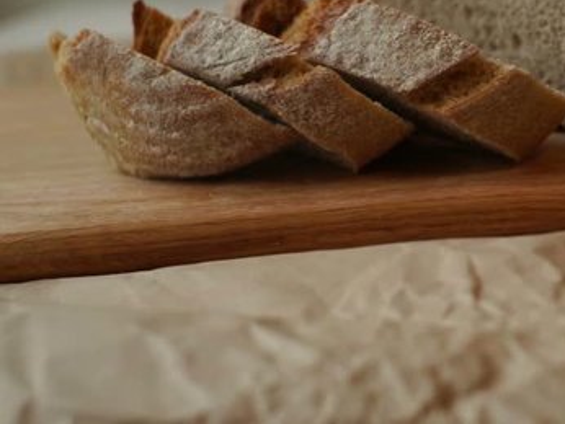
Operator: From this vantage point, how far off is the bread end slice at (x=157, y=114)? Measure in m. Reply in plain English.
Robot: The scene depth at the bread end slice at (x=157, y=114) is 0.611 m.
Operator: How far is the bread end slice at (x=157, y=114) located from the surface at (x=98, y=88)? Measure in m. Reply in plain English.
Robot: The real-world distance between the bread end slice at (x=157, y=114) and the surface at (x=98, y=88) is approximately 0.023 m.
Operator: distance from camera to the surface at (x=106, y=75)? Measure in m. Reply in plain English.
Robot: From the lens, the surface at (x=106, y=75) is about 0.614 m away.
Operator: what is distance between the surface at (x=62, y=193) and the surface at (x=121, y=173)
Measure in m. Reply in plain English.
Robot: The Euclidean distance from the surface at (x=62, y=193) to the surface at (x=121, y=173) measures 0.023 m.
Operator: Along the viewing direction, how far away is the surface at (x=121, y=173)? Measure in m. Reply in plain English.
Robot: The z-distance from the camera to the surface at (x=121, y=173) is 0.634 m.
